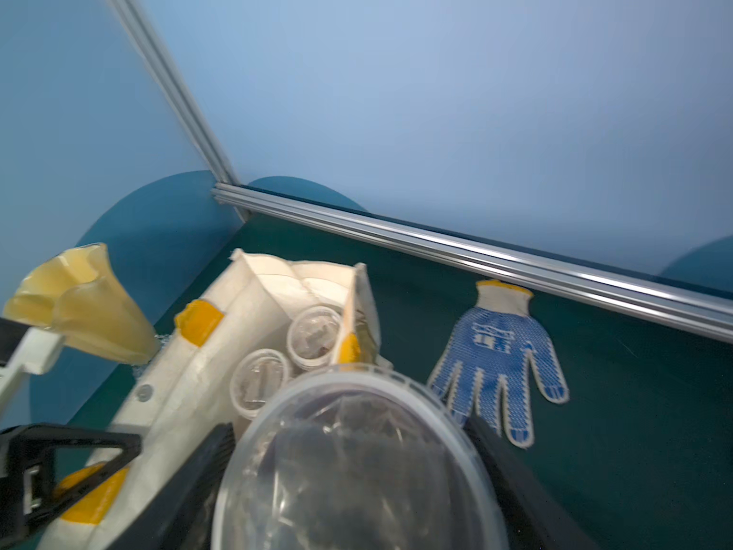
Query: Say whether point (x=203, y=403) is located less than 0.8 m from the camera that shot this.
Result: Yes.
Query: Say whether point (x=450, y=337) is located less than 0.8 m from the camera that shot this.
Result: Yes.
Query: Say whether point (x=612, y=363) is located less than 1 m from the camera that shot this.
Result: Yes.
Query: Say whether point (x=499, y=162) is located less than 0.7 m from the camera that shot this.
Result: Yes.
